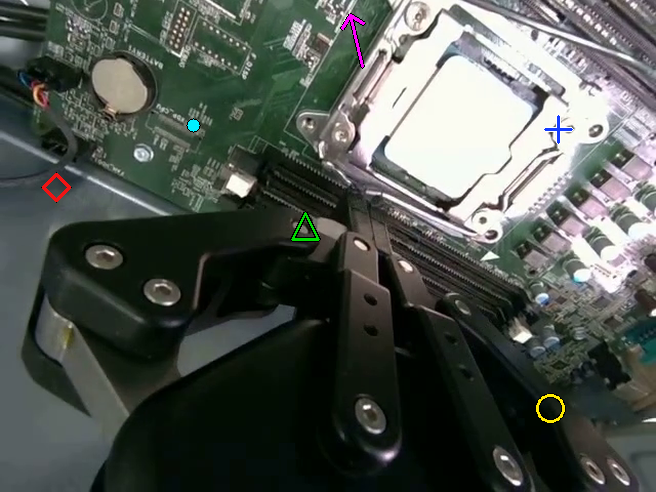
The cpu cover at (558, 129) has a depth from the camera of 0.147m.
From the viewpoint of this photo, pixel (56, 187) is 0.155m away.
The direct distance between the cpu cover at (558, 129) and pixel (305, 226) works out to 0.103m.
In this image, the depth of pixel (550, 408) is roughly 0.088m.
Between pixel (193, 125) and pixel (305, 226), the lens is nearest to pixel (305, 226).
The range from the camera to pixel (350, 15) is 0.136m.
